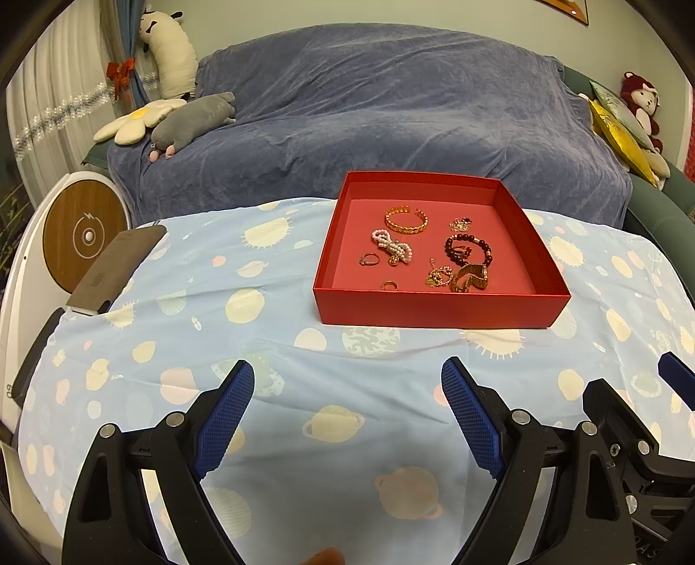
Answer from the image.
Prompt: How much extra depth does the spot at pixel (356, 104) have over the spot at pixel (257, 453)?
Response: That's about 72.7 cm.

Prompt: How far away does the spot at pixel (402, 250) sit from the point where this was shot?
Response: 29.5 cm, roughly.

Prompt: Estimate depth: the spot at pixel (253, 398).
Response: The depth is 20.1 cm.

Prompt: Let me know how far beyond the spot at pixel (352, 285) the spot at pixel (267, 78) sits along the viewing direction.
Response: My estimate is 69.5 cm.

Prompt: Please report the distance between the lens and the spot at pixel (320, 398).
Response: 20.0 cm or so.

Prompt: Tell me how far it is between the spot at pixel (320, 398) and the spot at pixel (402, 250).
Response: Just about 18.1 cm.

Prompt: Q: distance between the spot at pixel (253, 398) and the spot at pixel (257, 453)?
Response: Estimated: 4.8 cm.

